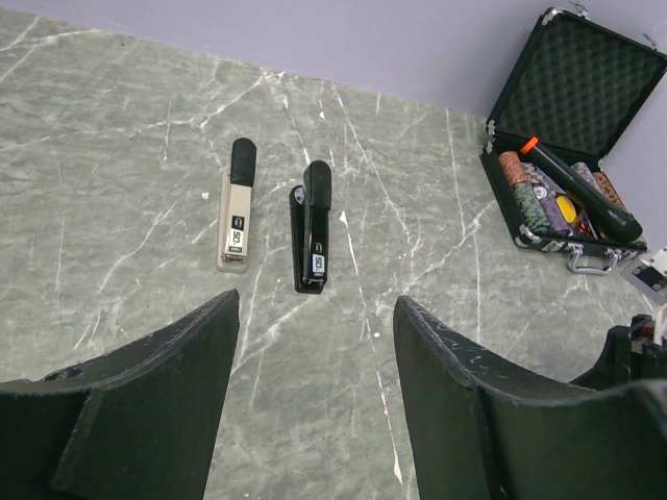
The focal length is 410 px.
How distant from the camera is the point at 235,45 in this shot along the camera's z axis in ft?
2.024

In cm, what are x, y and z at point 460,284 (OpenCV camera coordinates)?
(17.5, 4.4, 55.8)

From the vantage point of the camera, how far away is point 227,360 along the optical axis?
136mm

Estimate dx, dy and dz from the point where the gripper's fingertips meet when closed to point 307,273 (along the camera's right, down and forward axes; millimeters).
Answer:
(-20, 5, 289)

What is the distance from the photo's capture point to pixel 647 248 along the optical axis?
71.8 cm

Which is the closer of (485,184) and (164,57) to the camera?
(164,57)

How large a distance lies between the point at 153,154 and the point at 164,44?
0.713ft

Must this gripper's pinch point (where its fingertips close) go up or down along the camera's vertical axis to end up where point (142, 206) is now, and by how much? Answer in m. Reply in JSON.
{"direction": "up", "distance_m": 0.068}

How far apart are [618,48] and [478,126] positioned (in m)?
0.247

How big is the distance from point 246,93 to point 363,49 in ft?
0.687

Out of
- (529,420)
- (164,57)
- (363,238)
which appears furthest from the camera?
(164,57)

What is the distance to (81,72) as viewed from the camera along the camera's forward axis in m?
0.507

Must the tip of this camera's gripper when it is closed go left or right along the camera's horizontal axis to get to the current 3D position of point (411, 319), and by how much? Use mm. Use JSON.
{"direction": "right", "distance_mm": 29}

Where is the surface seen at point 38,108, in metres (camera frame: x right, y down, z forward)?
(-0.334, -0.163, 0.458)

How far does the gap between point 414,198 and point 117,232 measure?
0.402 metres

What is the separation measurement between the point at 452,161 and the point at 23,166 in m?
0.602

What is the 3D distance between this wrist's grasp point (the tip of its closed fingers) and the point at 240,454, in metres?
0.271

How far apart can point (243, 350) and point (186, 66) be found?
425mm

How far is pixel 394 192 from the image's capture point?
0.605 m

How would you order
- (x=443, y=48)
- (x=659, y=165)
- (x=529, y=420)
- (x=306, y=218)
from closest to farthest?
(x=529, y=420) → (x=306, y=218) → (x=443, y=48) → (x=659, y=165)

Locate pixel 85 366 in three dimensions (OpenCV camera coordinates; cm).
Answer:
(-4.9, 2.2, 8.0)

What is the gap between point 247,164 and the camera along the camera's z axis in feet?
1.484

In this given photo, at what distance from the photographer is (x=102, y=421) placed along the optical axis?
0.060 metres

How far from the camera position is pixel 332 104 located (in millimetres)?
660

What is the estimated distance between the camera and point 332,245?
1.679ft

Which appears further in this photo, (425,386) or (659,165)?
(659,165)

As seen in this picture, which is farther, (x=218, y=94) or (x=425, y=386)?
(x=218, y=94)
